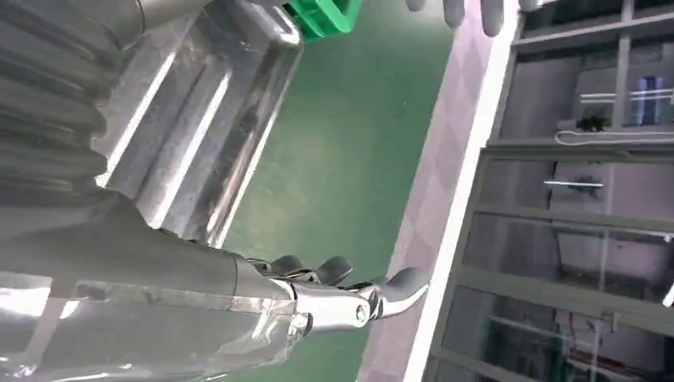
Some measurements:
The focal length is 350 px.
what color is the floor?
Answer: mostly green
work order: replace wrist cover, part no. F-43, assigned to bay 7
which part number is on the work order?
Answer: the part number is F-43.
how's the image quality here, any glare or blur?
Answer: it's a bit soft and grainy, with bright glare on the shiny surfaces.
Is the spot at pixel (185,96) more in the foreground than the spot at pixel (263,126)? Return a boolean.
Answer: true
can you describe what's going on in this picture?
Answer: a robot arm with a jointed hand reaches across the view, next to a shiny metal container and part of a plastic crate. beyond them is the floor with a paler strip along its edge, and a row of framed glass panels with reflections runs down one side.
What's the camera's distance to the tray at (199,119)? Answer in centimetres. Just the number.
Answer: 25.1
